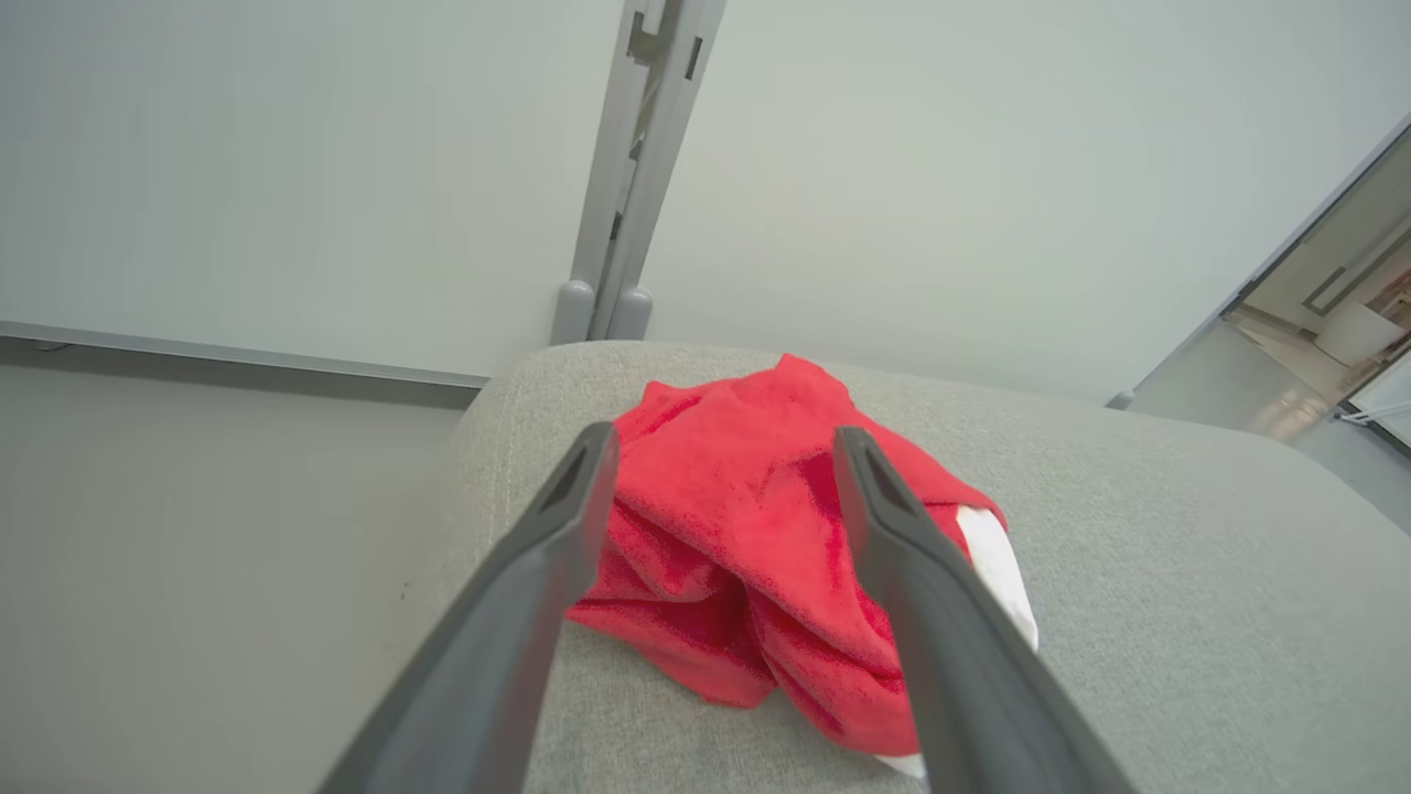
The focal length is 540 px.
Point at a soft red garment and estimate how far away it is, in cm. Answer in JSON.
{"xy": [752, 453], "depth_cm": 17.7}
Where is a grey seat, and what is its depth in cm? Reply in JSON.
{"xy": [1217, 569], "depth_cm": 38.1}
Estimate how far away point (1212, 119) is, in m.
0.65
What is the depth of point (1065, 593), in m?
0.30
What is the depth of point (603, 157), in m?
0.54
